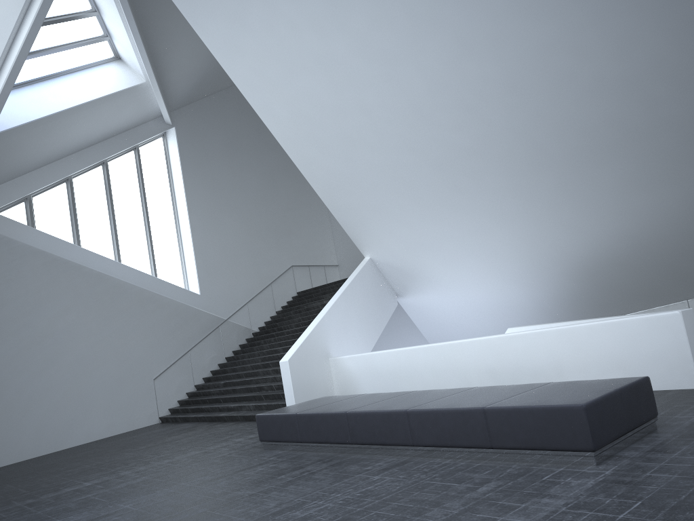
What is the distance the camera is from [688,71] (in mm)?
7976

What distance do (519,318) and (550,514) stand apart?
498 inches

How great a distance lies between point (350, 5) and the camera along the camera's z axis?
32.4ft

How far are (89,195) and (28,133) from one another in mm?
3608

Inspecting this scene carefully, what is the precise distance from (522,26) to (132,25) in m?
9.66

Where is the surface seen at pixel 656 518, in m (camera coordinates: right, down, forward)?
(2.11, 1.76, 4.10)

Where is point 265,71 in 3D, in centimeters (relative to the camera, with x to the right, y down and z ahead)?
(-171, -395, 1257)

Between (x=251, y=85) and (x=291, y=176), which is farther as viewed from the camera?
(x=291, y=176)

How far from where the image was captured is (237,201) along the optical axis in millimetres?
22538

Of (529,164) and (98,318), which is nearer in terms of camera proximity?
(529,164)

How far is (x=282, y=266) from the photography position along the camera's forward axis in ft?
78.5

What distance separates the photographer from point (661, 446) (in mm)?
5796

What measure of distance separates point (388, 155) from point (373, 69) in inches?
95.9

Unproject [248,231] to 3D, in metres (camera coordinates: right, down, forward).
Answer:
(-3.72, -1.09, 22.67)

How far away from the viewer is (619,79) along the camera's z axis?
8.60 m

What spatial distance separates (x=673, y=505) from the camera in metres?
4.28

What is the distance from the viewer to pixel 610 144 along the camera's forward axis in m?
9.71

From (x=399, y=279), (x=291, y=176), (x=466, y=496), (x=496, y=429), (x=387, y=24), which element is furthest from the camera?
(x=291, y=176)

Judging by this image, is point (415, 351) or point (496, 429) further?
point (415, 351)

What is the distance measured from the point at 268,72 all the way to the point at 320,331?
5.94m

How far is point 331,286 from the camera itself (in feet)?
72.5

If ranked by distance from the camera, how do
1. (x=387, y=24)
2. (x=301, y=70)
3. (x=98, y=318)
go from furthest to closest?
(x=98, y=318), (x=301, y=70), (x=387, y=24)

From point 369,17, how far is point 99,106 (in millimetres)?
9679
